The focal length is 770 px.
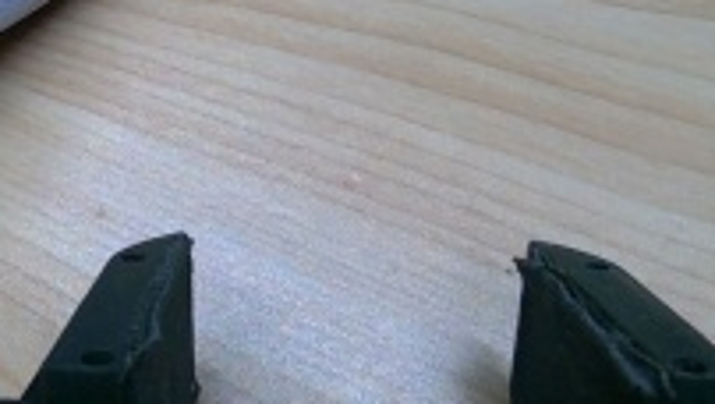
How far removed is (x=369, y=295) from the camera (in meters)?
0.12

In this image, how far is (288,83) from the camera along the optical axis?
13.9 centimetres

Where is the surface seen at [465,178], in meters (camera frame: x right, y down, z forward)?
(0.017, -0.004, 0.130)

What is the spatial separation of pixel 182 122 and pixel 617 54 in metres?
0.08

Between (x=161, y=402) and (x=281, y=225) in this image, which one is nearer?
(x=161, y=402)

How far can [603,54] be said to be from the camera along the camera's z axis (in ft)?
0.49

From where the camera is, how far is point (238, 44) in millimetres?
144

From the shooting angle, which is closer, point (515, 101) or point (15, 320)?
point (15, 320)

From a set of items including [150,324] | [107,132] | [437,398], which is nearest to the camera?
[150,324]

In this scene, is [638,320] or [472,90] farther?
[472,90]

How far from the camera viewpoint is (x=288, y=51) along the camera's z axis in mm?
144

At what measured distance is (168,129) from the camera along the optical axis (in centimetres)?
13.1

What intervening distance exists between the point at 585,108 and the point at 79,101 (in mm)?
89

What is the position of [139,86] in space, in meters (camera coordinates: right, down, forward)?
(-0.039, -0.020, 0.137)

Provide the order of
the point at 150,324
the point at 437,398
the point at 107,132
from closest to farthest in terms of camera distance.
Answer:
the point at 150,324
the point at 437,398
the point at 107,132

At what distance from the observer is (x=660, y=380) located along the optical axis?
6.8 cm

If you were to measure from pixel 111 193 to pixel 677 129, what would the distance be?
0.10 m

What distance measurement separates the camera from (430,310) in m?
0.12

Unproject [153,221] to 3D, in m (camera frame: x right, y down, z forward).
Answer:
(-0.033, 0.003, 0.121)

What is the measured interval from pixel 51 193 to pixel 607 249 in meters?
0.09

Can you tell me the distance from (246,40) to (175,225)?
4.2cm

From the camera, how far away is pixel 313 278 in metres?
0.12
